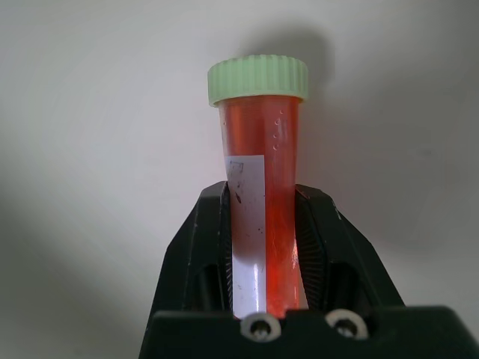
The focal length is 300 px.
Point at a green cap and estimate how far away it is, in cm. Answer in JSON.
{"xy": [255, 75], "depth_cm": 7.9}
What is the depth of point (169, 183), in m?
0.12
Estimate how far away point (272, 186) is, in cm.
8.7
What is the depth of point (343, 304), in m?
0.07
